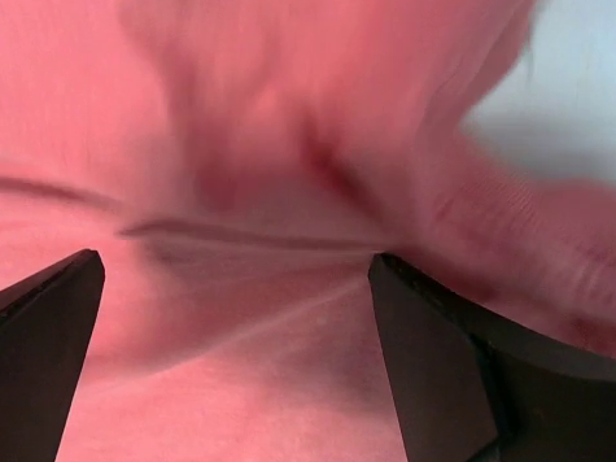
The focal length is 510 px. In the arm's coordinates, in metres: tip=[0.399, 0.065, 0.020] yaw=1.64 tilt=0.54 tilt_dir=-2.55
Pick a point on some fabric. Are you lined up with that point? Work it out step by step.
Fabric: pixel (69, 55)
Where the gripper would land: (241, 255)
Error right in the picture ≈ -0.051 m
Error up in the picture ≈ 0.056 m
Picture right, in the arm's axes = (cos(yaw), sin(yaw)) = (cos(1.64), sin(1.64)) = (-0.069, 0.998)
Picture up, in the arm's axes = (-sin(yaw), cos(yaw)) = (-0.998, -0.069)
Move = error right × picture right + error up × picture up = -0.051 × (-0.069, 0.998) + 0.056 × (-0.998, -0.069) = (-0.052, -0.055) m
New position = tip + move = (0.399, 0.065) + (-0.052, -0.055) = (0.347, 0.010) m
Distance to move = √((-0.052)² + (-0.055)²) = 0.076 m
Lined up (within 0.02 m)? 0.076 ≥ 0.02, so no
